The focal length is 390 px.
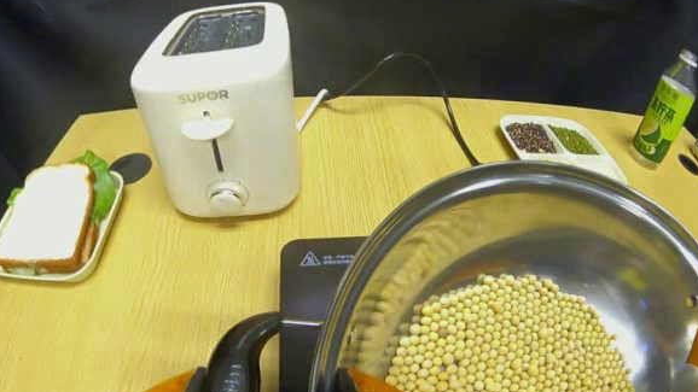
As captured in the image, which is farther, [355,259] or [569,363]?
[569,363]

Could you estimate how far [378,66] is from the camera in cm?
51.4

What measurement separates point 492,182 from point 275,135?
0.162m

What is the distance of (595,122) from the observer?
51.5 cm

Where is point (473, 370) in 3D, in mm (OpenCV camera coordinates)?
(72, 106, 184)

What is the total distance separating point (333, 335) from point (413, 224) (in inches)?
2.79

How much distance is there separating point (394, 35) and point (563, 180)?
15.80 inches

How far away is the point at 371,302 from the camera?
164 mm

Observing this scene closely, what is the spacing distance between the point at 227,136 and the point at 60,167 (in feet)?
0.627

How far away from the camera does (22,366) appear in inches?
7.33

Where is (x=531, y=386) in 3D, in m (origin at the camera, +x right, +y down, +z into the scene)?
(0.108, 0.117, 0.175)

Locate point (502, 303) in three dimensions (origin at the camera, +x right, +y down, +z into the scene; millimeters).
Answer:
(97, 72, 216)

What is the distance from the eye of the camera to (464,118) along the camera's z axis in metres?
0.489

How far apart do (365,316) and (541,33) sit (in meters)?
0.617

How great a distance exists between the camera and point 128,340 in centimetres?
22.7

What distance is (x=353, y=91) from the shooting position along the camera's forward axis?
1.814 feet

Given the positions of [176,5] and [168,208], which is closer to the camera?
[168,208]

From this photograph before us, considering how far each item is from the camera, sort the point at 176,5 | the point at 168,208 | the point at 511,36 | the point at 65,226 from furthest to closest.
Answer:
the point at 511,36 → the point at 176,5 → the point at 168,208 → the point at 65,226

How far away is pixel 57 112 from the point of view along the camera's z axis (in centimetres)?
47.0

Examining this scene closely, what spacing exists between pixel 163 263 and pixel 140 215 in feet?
0.236

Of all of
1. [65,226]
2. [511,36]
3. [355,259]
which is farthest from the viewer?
[511,36]

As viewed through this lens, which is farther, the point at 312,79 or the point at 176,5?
the point at 312,79

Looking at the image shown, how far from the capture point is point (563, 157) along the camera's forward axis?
16.47 inches
